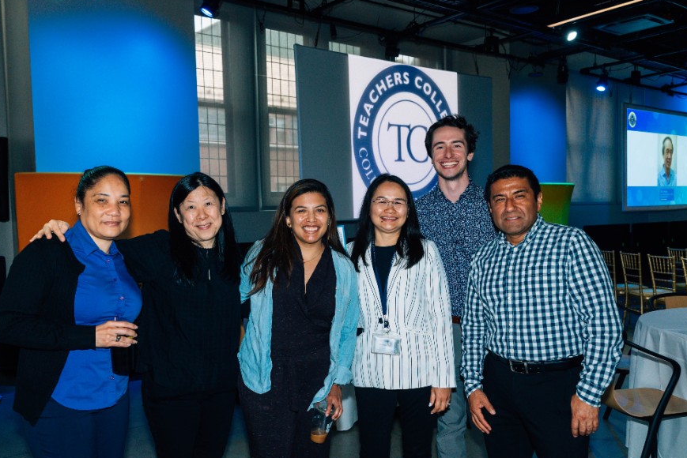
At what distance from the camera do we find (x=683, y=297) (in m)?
4.20

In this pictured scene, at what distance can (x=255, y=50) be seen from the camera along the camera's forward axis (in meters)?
7.57

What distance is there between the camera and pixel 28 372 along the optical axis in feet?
5.19

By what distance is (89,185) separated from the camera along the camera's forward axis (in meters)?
1.72

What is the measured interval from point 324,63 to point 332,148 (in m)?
0.83

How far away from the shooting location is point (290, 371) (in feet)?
6.22

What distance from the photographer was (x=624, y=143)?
11.1 meters

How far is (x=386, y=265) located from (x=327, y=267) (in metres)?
0.26

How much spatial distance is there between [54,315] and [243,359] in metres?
0.61

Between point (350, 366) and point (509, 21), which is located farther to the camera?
point (509, 21)

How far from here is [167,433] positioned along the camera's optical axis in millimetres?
1852

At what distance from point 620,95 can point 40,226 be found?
1191cm

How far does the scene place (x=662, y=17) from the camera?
8.51 meters

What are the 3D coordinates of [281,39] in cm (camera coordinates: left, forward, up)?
(84, 786, 254)

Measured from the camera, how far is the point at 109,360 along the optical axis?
1.70 meters

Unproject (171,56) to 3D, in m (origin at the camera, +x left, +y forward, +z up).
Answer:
(1.78, 5.97, 1.77)

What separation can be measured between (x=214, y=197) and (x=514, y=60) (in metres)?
8.93

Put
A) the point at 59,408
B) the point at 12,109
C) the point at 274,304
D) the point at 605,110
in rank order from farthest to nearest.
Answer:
the point at 605,110 > the point at 12,109 > the point at 274,304 > the point at 59,408

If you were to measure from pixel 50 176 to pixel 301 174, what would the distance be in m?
2.24

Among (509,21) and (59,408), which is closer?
(59,408)

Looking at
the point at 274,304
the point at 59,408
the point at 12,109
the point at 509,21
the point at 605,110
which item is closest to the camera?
the point at 59,408

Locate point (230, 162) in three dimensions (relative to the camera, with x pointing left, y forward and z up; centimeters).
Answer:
(147, 747, 86)

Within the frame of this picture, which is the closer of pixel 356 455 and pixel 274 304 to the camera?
pixel 274 304
